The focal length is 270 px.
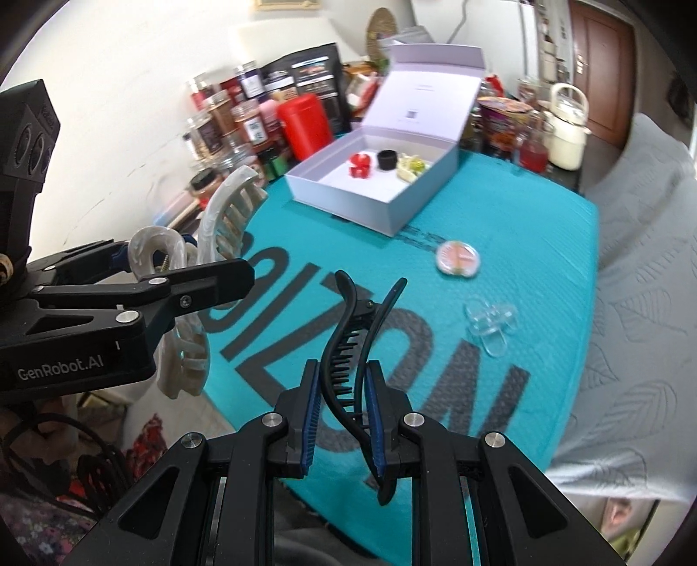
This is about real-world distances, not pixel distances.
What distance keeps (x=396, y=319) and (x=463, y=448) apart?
0.742ft

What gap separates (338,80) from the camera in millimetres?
484

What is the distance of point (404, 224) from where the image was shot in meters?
0.373

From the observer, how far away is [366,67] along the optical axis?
60.7 centimetres

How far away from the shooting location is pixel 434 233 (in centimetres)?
35.1

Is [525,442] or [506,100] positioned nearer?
[525,442]

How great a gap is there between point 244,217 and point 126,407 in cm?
95.1

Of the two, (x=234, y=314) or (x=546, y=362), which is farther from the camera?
(x=234, y=314)

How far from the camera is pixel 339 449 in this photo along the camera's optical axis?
0.714 ft

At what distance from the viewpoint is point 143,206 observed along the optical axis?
50.0cm

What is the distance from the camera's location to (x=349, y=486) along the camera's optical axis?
19.3 centimetres

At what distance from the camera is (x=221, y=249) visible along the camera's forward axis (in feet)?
0.406

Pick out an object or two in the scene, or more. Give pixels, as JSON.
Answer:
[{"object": "black clip", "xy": [355, 348]}]

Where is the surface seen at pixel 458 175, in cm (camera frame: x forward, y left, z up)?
(41.6, -20.9, 21.9)

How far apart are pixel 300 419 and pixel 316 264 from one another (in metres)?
0.302

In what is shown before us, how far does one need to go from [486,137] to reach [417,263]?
1.410ft

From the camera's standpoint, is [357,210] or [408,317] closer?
[408,317]

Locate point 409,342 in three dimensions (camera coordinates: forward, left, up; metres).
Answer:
(0.272, -0.070, -0.047)
